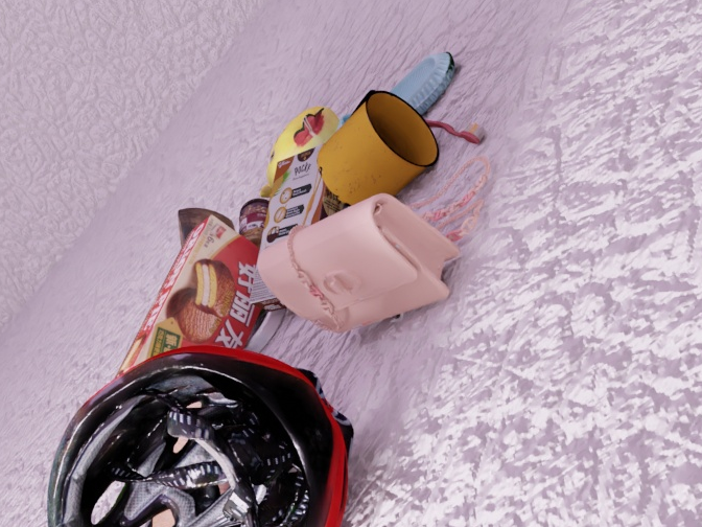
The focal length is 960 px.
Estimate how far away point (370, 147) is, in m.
1.003
